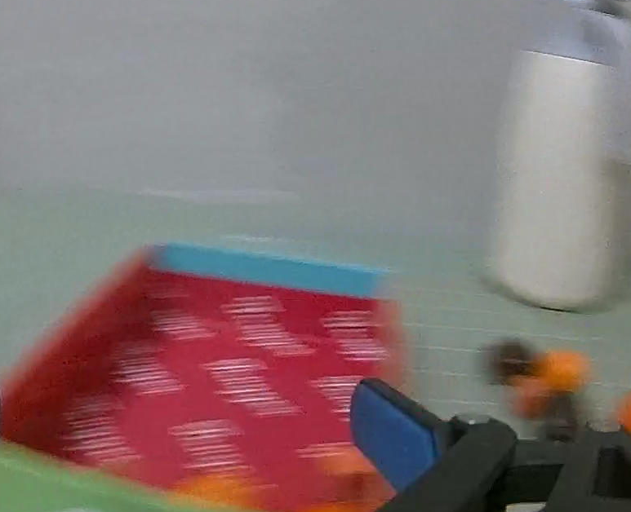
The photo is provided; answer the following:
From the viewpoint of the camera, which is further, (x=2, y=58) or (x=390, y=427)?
(x=2, y=58)

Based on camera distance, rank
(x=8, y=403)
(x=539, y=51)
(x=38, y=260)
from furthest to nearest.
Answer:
(x=38, y=260), (x=539, y=51), (x=8, y=403)

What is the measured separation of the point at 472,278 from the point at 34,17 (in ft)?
1.777

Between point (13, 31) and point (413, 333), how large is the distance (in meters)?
0.542

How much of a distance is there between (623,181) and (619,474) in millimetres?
434

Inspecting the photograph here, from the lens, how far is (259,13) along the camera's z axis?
1.903 feet

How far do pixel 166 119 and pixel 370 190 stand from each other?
0.228m

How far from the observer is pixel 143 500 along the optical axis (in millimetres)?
187

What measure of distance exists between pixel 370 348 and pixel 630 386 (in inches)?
7.66

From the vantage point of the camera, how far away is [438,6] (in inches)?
22.22

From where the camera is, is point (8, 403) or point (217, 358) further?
point (217, 358)

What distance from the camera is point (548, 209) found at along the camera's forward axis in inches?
18.57

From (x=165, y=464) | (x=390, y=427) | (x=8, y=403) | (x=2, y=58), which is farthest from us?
(x=2, y=58)

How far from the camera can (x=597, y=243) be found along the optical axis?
47.2 centimetres

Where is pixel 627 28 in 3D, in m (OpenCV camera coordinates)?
(0.244, -0.163, 0.393)

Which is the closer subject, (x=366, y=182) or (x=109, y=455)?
(x=109, y=455)

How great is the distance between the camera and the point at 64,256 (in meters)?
0.518

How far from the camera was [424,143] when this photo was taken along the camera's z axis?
61.1 centimetres

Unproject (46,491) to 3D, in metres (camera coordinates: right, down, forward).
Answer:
(-0.094, 0.087, 0.193)

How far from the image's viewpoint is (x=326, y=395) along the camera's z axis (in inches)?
14.02

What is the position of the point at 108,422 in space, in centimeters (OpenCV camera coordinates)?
(-10.8, 9.1, 30.5)

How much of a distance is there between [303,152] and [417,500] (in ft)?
1.858

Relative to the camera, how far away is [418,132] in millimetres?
608
